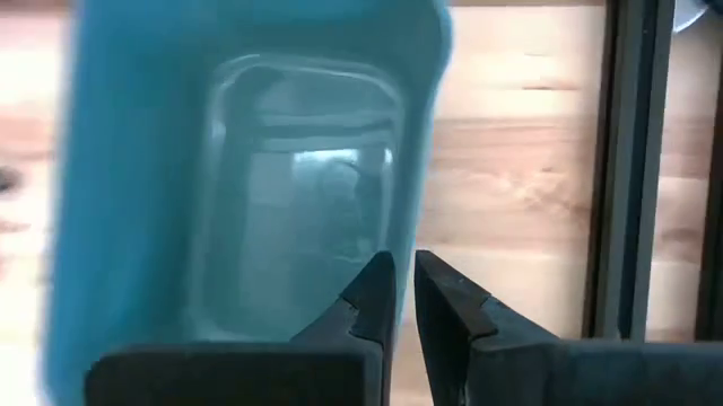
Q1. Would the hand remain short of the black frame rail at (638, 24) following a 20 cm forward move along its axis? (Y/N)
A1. N

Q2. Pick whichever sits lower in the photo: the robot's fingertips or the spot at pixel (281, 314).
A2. the spot at pixel (281, 314)

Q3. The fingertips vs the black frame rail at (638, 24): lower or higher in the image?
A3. lower

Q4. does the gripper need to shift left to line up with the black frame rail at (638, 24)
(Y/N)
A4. N

